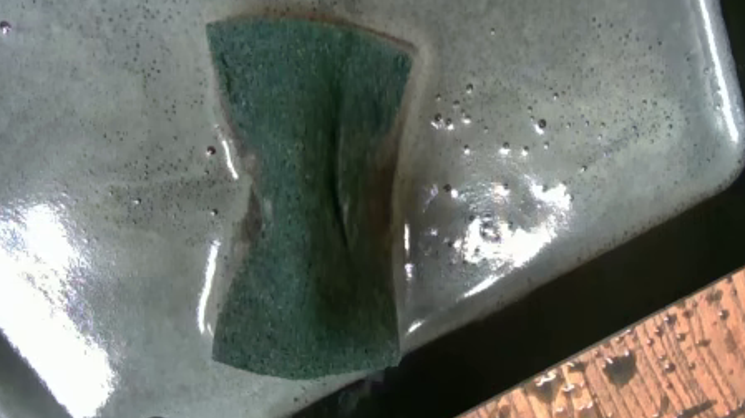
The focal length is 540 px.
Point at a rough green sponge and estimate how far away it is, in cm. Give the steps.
Location: (311, 75)
Opposite edges: (309, 22), (309, 377)
Size in the image = 377 - 22 = 355 px
True size ≈ 8.9 cm
Distance from the camera = focal length * true size / size in the image = 540 * 8.9 / 355 = 13.5 cm
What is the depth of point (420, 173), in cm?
16.4
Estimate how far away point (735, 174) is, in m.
0.18
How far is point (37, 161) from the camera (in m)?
0.14
